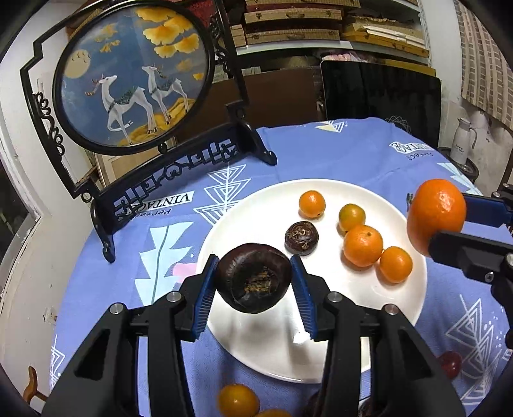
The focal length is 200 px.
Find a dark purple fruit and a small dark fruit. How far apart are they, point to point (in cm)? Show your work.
Dark purple fruit: at (253, 275), depth: about 10.3 cm
Small dark fruit: at (301, 236), depth: about 21.8 cm
Gap in the image plane: about 5.5 cm
Depth gap = 21.8 - 10.3 = 11.5 cm
Straight-line distance = sqrt(gap in the image plane^2 + depth gap^2) = sqrt(5.5^2 + 11.5^2) = 12.7 cm
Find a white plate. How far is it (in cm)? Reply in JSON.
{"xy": [271, 342], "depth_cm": 15.3}
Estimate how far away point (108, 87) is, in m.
0.212
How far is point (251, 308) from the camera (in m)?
0.102
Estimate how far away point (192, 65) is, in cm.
27.3
